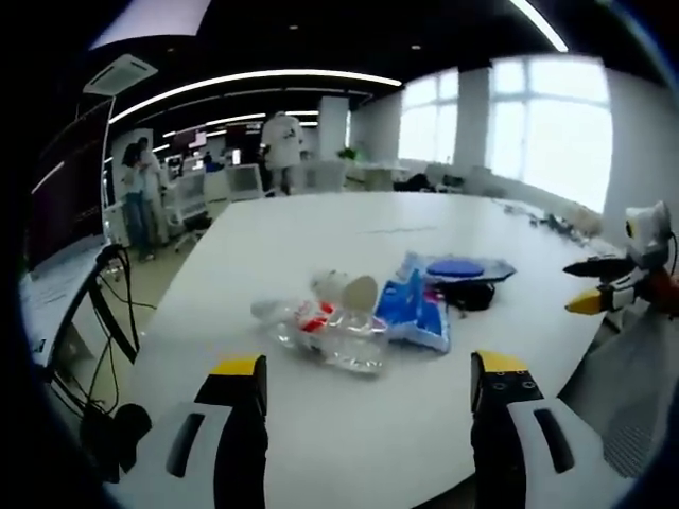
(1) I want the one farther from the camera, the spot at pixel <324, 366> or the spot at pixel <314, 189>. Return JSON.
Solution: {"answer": "spot at pixel <314, 189>"}
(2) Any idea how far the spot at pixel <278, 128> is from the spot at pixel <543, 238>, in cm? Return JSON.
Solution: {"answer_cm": 273.7}
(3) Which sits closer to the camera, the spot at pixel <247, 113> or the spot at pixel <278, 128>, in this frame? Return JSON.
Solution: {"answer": "spot at pixel <278, 128>"}
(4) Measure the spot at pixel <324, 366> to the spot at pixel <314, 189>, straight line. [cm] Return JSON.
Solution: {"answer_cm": 234.8}
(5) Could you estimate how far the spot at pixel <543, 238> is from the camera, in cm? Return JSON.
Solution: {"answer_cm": 74.0}
